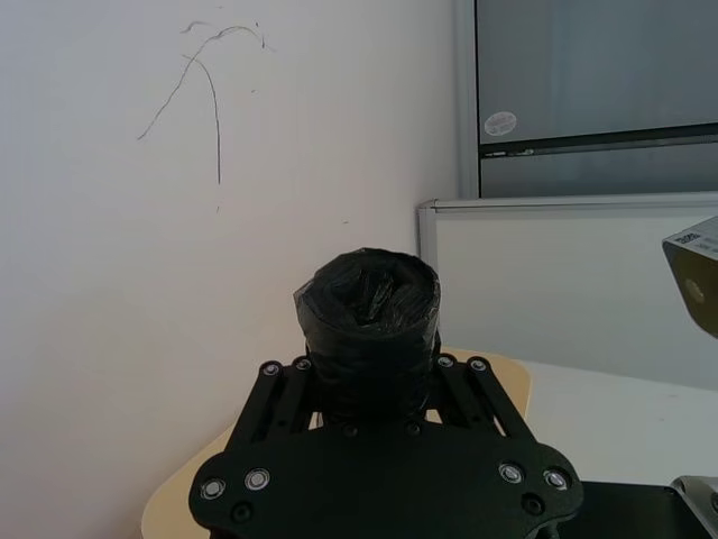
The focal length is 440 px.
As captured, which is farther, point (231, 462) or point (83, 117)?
point (83, 117)

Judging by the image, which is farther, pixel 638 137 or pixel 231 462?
pixel 638 137

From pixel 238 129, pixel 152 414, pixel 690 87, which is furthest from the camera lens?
pixel 690 87

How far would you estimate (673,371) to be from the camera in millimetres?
705

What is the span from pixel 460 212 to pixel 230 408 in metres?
0.53

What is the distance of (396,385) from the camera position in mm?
130

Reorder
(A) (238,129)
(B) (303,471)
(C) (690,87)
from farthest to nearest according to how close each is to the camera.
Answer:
1. (C) (690,87)
2. (A) (238,129)
3. (B) (303,471)

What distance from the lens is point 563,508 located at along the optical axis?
0.340 ft

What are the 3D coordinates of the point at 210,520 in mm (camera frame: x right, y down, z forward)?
(-34, 57, 99)

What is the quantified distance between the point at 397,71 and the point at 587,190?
0.58 m

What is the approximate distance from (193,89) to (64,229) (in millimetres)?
149

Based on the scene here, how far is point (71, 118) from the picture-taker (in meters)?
0.27

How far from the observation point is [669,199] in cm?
65.0

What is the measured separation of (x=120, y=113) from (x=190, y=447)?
280 millimetres

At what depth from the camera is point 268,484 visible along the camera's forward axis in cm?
10.9

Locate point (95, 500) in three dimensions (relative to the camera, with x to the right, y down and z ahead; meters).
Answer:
(-0.190, 0.166, 0.316)

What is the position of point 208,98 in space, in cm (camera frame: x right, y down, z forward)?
(-12.3, -14.2, 36.1)

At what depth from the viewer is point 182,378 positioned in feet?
1.23

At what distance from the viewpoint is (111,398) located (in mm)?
319

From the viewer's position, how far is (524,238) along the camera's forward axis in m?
0.76

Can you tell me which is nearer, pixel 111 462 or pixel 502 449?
pixel 502 449

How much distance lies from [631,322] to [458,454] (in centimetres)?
73.4

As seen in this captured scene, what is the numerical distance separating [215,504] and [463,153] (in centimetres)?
103.7
